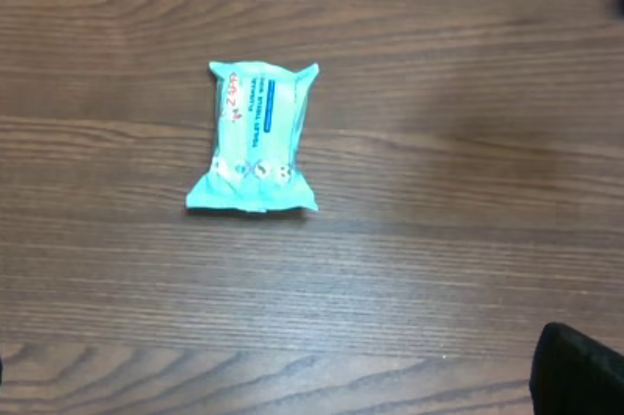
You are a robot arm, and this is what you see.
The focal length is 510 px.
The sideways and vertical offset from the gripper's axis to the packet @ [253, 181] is 2 mm left and 83 mm down.
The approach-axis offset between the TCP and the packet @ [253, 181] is 232 mm.
